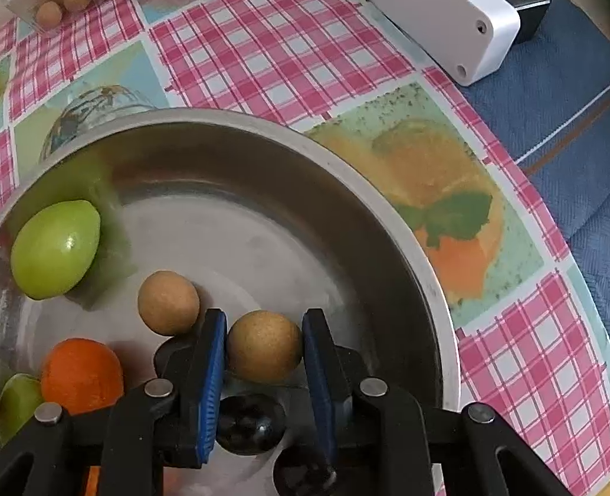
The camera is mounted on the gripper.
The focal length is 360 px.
Prompt: Point x=391, y=368: how much farther than the tan longan at x=264, y=346, in centimetres? Format: JSON
Response: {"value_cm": 2}

Prompt: How much farther into the scene does point x=122, y=191 lie than point x=199, y=436, in centimetres? Format: JSON
Response: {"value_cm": 9}

Prompt: How much farther from the viewer is point x=19, y=127 than point x=403, y=289, in centimetres? Format: JSON
Response: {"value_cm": 6}

Prompt: If I drew a straight line from point x=403, y=289 to the tan longan at x=264, y=346, how long would it be, in centimetres? Format: JSON
Response: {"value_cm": 5}

Prompt: What depth does the camera see point x=403, y=55 at, in centimetres? Format: JSON
Response: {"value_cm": 18}

Prompt: How far is point x=448, y=232 from me, looking through this camera, in centimetres? Format: JSON
Response: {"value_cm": 16}

Prompt: need distance point x=448, y=232 to point x=403, y=55
Use centimetres. Format: JSON
Response: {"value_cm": 10}

